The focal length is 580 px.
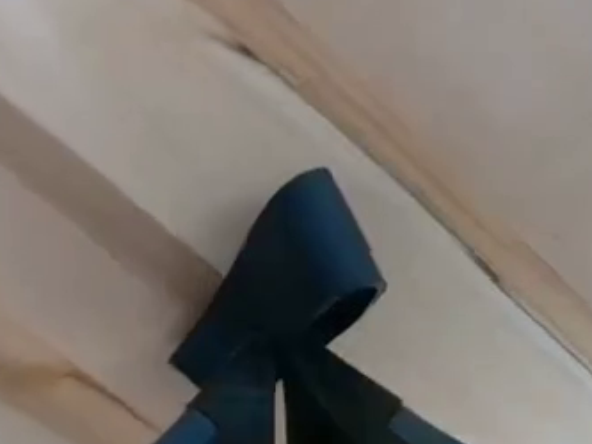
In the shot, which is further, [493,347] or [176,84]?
[493,347]

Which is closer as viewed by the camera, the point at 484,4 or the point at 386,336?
the point at 484,4

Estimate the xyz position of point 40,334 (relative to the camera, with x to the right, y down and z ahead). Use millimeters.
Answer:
(-58, 25, 123)

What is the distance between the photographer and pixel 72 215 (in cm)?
10.8

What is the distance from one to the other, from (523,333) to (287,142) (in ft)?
0.19

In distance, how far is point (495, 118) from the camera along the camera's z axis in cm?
9.6

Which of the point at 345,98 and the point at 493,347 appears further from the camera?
the point at 493,347

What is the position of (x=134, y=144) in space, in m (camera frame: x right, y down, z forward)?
(-0.029, -0.014, 0.101)

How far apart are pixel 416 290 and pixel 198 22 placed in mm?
61

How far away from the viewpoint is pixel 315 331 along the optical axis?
0.10 meters

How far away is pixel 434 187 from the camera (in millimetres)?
101

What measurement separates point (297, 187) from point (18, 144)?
0.05 metres

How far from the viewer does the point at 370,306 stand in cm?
10.4

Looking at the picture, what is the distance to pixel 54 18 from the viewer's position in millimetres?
92

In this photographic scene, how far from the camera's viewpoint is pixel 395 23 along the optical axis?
0.09 metres

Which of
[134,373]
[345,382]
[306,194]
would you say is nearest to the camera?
[345,382]

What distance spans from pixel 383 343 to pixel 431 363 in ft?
0.04

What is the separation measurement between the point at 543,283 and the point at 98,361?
0.09 m

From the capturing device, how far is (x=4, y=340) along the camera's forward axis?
4.90 inches

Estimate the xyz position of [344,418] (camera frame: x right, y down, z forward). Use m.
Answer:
(0.006, 0.024, 0.070)

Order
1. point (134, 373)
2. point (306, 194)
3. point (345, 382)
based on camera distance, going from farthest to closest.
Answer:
point (134, 373)
point (306, 194)
point (345, 382)

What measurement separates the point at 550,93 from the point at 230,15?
5.0 centimetres

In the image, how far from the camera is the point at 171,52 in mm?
93
